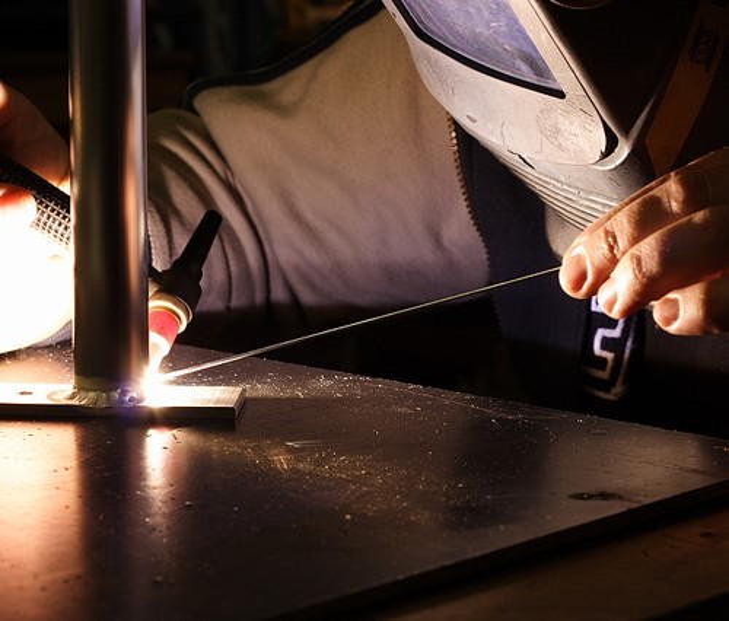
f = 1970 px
- Distance between the zipper at (462, 182) and the spot at pixel (366, 198) please
- 8.0 centimeters.
- How far is the zipper from me, looking through this camera?
- 116.5 centimeters.
- Camera distance of the spot at pixel (382, 267)?
- 123.4 centimeters.
- For this image, determine the depth of the spot at pixel (366, 198).
- 122.1 centimeters.
- Looking at this photo, would you say the spot at pixel (527, 483) is nearer to the camera than the spot at pixel (668, 145)? Reply YES or NO.
- YES.
- how far between the spot at pixel (382, 267) and the spot at pixel (668, 145)
- 41.1 centimeters.
